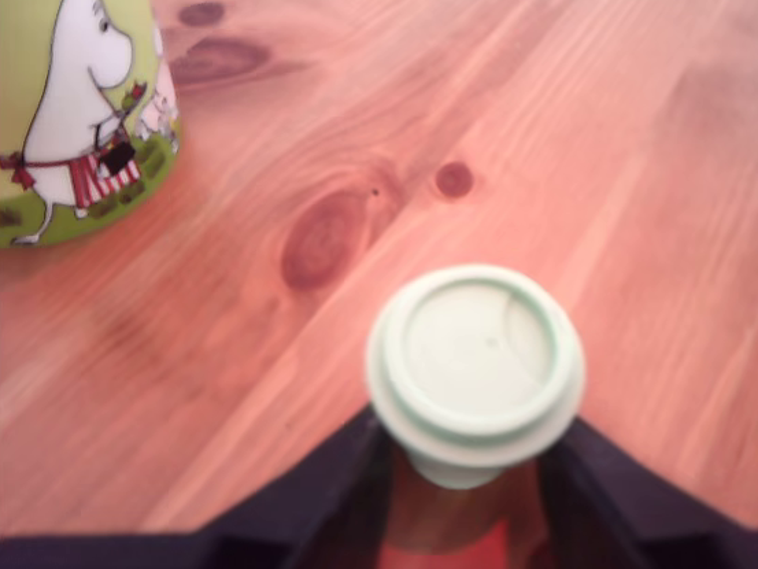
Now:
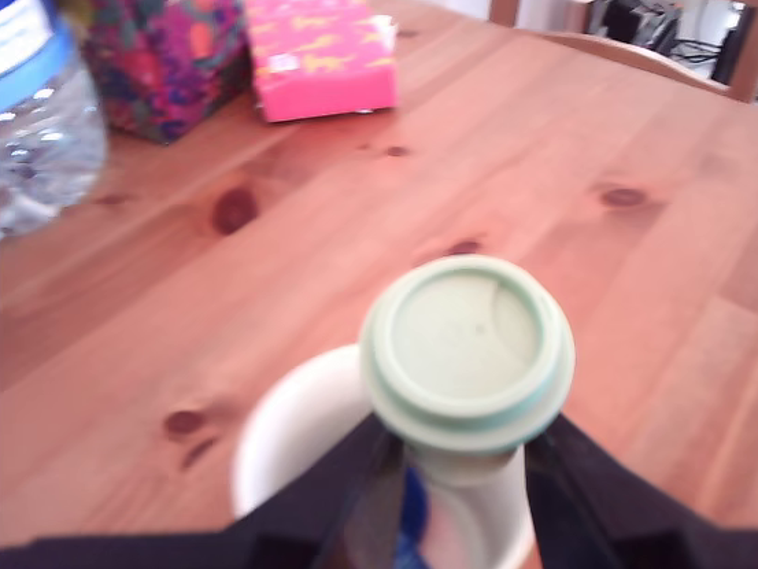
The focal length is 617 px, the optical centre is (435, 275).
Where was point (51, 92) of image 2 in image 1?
out of view
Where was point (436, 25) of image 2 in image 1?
out of view
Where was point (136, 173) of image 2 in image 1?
out of view
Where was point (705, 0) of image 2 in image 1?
out of view
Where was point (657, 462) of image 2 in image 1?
[417, 48]
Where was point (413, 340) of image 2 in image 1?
moved
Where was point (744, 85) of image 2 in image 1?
out of view
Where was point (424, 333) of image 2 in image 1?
moved
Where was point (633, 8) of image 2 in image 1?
out of view
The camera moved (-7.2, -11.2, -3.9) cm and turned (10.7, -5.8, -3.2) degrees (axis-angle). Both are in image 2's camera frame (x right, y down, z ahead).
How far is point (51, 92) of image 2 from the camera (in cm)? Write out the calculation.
Match in image 1: out of view, so can't triangulate
Estimated depth ≈ 31.6 cm
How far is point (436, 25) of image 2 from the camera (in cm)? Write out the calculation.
Match in image 1: out of view, so can't triangulate
Estimated depth ≈ 52.5 cm
